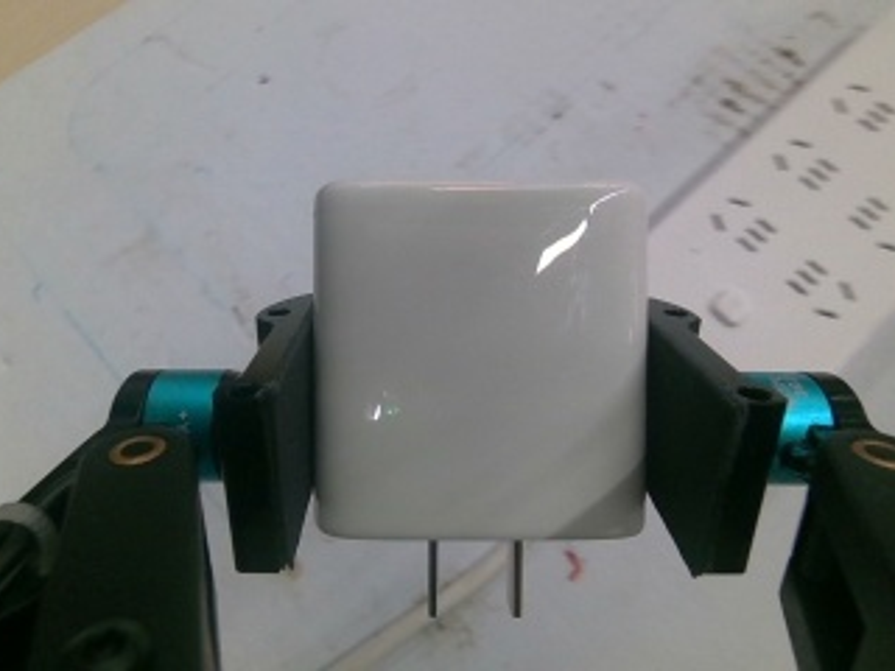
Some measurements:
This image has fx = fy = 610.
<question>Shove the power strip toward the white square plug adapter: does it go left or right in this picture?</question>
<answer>left</answer>
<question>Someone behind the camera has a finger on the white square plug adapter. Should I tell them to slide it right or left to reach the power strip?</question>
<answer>right</answer>
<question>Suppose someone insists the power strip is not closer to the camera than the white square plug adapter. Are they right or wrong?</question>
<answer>right</answer>
